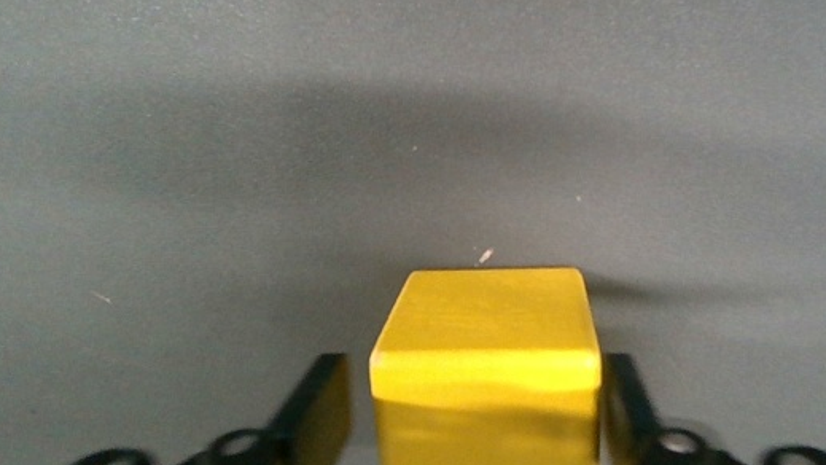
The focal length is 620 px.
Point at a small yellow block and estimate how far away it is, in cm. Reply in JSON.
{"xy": [486, 359], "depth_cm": 13.1}
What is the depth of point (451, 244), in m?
0.177
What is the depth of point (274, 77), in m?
0.168
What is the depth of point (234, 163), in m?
0.173
